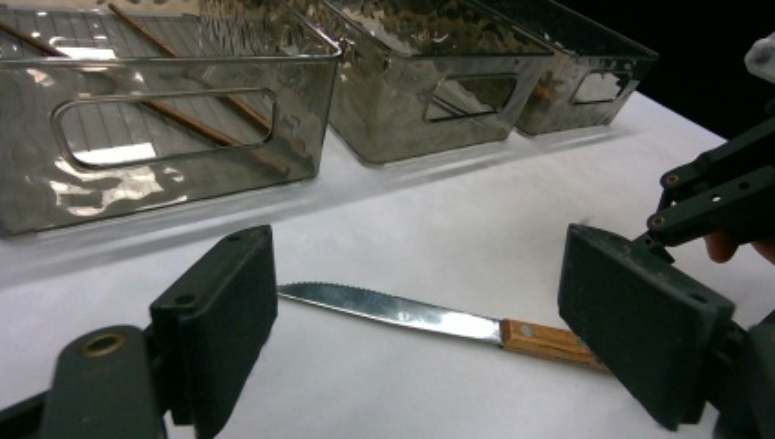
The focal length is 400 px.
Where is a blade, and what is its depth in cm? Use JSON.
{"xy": [362, 302], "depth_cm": 17.8}
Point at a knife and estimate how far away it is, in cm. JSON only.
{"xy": [523, 337], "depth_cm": 17.9}
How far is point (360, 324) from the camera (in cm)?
17.5
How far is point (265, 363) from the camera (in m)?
0.152
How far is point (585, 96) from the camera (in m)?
0.359
